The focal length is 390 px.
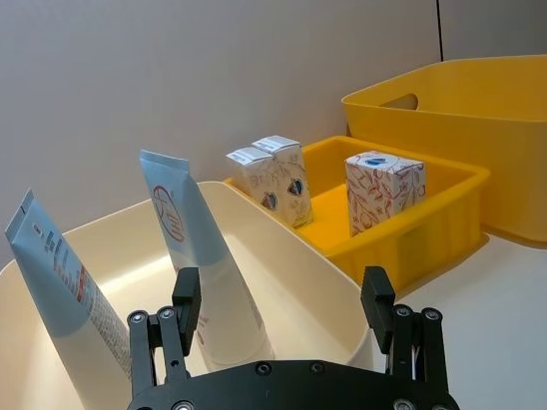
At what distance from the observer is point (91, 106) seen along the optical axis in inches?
16.26

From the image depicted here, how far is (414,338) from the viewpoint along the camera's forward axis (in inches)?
5.86

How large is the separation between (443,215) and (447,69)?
33.5 cm

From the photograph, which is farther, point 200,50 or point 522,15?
point 522,15

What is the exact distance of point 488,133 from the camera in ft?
1.07

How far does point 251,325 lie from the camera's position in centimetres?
26.5

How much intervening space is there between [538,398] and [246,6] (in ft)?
1.46

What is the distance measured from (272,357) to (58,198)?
0.973ft

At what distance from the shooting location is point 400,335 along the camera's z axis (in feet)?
0.48

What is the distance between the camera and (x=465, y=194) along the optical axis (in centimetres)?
32.2

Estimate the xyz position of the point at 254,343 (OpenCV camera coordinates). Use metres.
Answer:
(-0.013, 0.096, 0.270)

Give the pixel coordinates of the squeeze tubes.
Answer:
(201,263)

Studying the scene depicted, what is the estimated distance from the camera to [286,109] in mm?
504

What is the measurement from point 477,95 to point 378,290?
490 millimetres

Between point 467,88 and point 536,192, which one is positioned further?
point 467,88

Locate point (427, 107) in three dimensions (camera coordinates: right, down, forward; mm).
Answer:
(229, -145, 586)

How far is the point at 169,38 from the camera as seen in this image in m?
0.42

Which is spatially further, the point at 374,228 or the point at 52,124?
the point at 52,124
